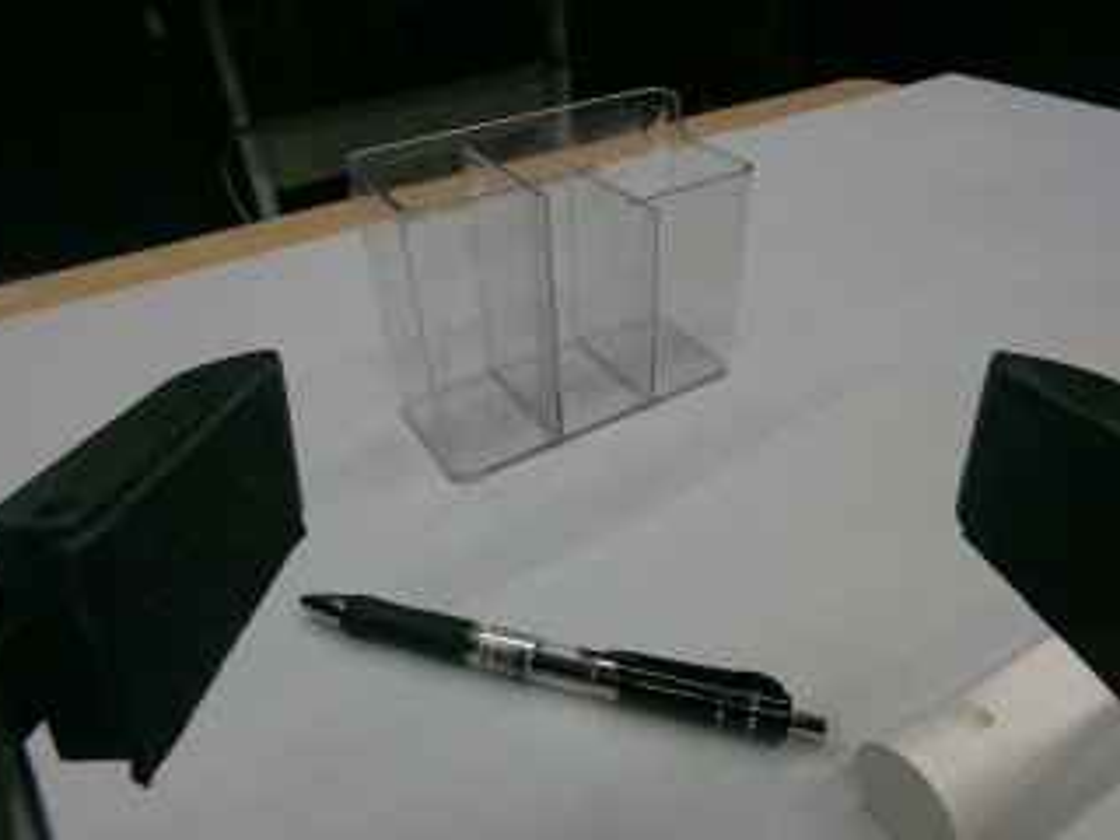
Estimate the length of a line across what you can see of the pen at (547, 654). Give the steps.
Actual size ≈ 14.8 cm
Opposite edges: (310, 595), (826, 724)
Size in the image = √((826 − 310)² + (724 − 595)²) = 532 px
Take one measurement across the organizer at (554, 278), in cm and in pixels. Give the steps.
Actual size ≈ 12.1 cm
Opposite edges: (534, 109), (606, 423)
Size in the image = √((606 − 534)² + (423 − 109)²) = 322 px
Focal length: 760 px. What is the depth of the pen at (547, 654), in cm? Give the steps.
Depth = focal length × actual size / size in the image = 760 × 14.8 / 532 = 21.1 cm
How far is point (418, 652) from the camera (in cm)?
21.8
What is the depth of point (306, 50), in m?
1.938
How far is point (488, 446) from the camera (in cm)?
27.8
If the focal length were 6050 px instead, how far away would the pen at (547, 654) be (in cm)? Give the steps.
Depth = focal length × actual size / size in the image = 6050 × 14.8 / 532 = 168.3 cm
